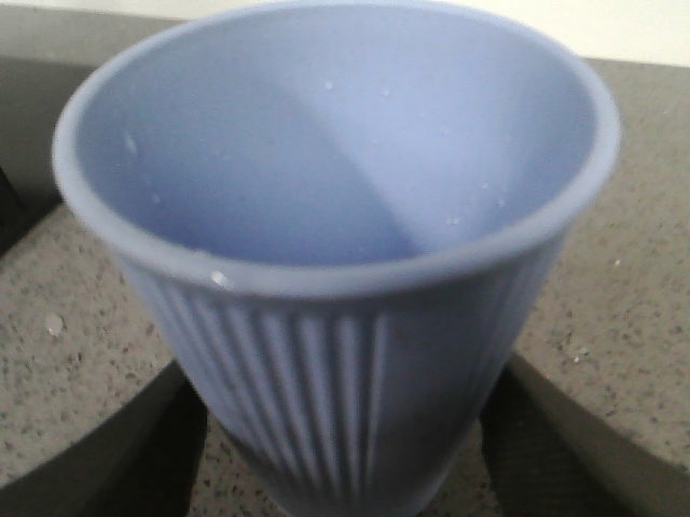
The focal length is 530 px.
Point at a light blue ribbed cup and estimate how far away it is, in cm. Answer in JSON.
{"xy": [336, 191], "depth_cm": 13.2}
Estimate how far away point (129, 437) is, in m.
0.082
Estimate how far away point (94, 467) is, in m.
0.073
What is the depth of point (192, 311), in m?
0.064
